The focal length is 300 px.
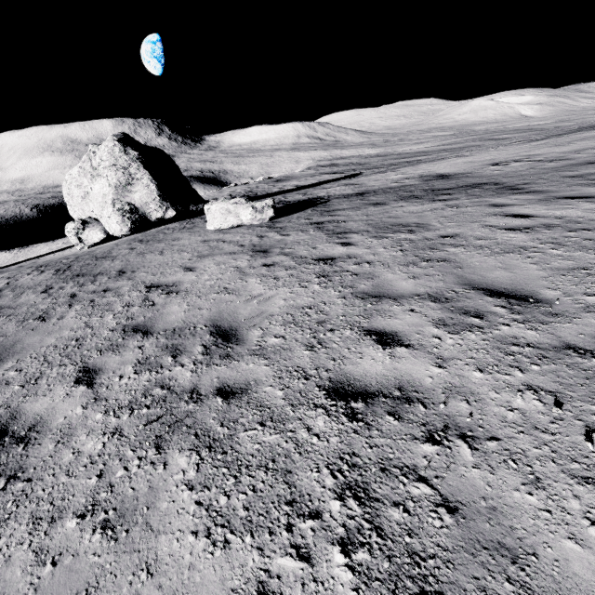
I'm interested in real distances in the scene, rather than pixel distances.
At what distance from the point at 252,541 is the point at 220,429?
1.06 metres

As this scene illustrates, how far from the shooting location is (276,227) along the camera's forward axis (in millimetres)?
10945

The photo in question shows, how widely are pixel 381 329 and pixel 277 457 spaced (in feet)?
6.98

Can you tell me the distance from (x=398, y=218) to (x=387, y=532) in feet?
27.6

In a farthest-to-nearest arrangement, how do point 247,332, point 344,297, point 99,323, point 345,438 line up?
point 99,323
point 344,297
point 247,332
point 345,438

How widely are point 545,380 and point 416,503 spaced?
1.78 metres

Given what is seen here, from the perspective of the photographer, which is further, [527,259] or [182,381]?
[527,259]

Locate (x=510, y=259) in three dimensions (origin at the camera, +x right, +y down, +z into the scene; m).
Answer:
(3.66, -0.65, 5.11)

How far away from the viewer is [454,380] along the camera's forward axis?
297cm

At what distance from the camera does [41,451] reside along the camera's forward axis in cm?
306

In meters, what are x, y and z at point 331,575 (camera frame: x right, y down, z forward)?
(0.20, 1.68, 1.79)

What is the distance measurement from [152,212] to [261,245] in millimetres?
12061

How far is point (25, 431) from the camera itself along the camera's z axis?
336cm

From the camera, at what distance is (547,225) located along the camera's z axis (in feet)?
20.4

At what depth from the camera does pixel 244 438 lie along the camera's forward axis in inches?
109

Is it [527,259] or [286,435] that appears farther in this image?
[527,259]

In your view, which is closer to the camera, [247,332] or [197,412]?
[197,412]

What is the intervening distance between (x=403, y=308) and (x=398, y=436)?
218cm

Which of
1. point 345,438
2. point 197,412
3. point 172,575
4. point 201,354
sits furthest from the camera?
point 201,354

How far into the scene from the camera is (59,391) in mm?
3934

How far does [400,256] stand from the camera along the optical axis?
20.1 ft

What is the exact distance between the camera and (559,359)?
9.78ft

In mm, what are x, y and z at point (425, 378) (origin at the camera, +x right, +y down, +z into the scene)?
(1313, 835, 3055)
